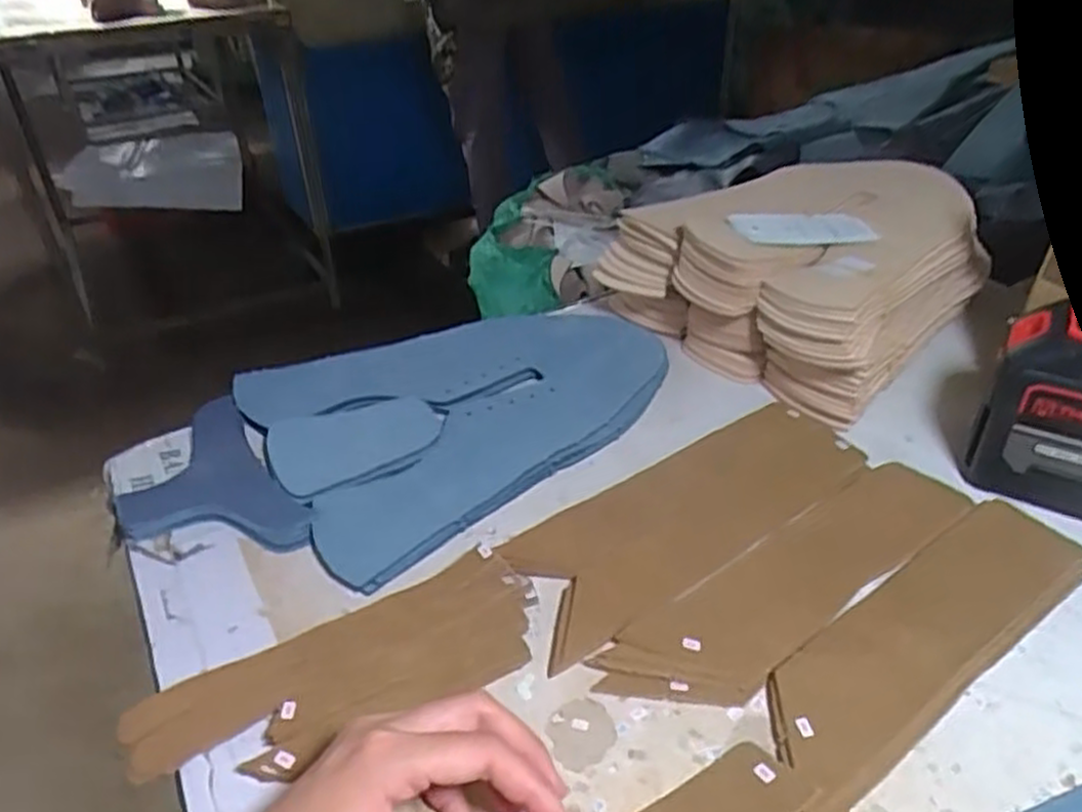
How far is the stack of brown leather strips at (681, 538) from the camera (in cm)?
46.1
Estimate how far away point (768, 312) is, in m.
0.576
